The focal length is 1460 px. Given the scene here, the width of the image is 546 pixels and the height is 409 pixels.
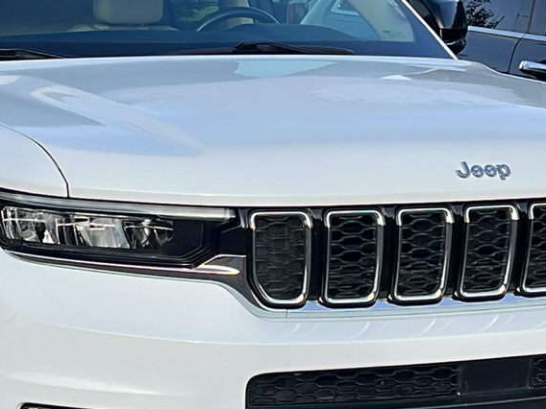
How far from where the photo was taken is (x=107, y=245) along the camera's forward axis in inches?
102

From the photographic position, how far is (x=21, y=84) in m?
3.28

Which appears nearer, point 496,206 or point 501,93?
point 496,206

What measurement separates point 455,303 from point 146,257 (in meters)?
0.60

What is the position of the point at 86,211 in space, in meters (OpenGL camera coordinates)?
(-0.33, -0.01, -2.58)

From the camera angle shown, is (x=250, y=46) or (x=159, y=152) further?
(x=250, y=46)

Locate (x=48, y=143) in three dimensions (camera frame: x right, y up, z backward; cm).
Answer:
(-41, 11, -268)

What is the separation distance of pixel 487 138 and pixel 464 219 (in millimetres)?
197

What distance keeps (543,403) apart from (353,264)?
0.46 metres

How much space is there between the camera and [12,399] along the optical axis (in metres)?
2.56

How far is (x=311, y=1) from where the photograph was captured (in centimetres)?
441

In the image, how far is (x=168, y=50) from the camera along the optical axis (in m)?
3.80

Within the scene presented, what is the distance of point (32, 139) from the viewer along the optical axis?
2.70 metres

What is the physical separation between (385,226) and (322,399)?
0.34m

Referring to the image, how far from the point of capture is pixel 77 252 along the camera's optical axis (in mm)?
2586

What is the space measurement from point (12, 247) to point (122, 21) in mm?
1444

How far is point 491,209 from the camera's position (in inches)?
109

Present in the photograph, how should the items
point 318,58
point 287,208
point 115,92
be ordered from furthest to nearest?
point 318,58, point 115,92, point 287,208

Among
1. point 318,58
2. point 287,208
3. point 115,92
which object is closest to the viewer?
point 287,208

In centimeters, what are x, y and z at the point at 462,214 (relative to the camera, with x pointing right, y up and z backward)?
(35, -2, -274)

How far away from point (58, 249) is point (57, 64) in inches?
41.9

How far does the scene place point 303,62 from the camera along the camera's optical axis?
377cm

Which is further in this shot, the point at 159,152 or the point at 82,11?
the point at 82,11
